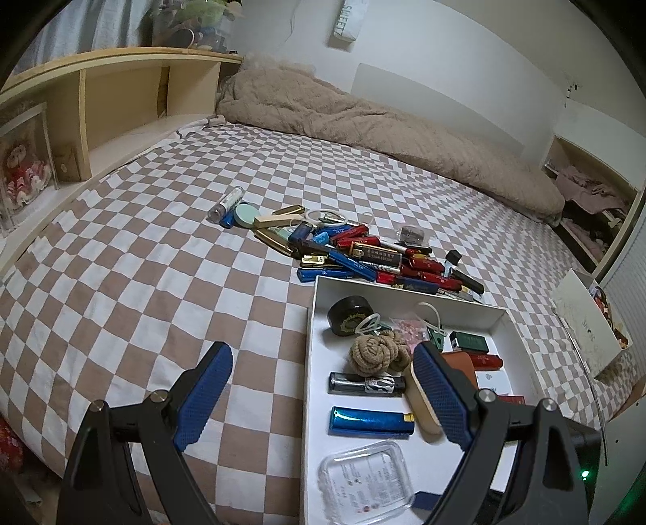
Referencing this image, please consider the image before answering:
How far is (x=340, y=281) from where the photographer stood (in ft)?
0.894

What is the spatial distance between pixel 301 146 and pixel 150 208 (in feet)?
1.996

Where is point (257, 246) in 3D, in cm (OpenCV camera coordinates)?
(-9.5, -4.7, 36.5)

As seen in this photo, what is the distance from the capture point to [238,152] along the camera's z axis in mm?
614

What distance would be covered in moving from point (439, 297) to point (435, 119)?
1252mm

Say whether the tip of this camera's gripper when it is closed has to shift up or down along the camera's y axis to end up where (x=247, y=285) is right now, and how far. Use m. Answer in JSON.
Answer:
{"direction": "up", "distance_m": 0.025}

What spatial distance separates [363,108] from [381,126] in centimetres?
12.0

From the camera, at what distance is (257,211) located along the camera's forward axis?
41.3 centimetres

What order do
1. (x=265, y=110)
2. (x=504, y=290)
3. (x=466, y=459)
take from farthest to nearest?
(x=265, y=110), (x=504, y=290), (x=466, y=459)

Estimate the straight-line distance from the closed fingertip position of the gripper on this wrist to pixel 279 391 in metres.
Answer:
0.110

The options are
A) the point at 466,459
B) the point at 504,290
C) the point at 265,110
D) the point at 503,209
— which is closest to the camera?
the point at 466,459

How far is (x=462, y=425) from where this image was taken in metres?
0.061

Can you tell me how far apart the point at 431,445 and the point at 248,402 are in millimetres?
185

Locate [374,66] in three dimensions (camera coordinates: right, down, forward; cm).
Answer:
(27.1, -105.8, 89.1)

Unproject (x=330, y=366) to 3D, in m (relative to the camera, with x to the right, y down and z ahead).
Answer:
(0.011, 0.092, 0.244)

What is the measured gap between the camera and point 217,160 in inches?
21.24

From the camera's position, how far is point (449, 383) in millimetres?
76

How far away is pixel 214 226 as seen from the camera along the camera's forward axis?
0.368 m

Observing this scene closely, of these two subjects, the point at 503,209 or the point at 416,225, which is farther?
the point at 503,209

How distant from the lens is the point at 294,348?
0.249 meters

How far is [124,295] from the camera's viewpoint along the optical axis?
21.8cm

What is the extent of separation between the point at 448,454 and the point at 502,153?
1518 millimetres

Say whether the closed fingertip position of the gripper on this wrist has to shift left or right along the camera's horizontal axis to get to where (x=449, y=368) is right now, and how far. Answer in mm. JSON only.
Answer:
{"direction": "right", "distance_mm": 51}

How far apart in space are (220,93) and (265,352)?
3.546 ft

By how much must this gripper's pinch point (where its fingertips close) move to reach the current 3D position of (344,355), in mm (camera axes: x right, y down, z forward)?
(26, 49, 127)

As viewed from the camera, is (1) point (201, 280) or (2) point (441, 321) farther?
(2) point (441, 321)
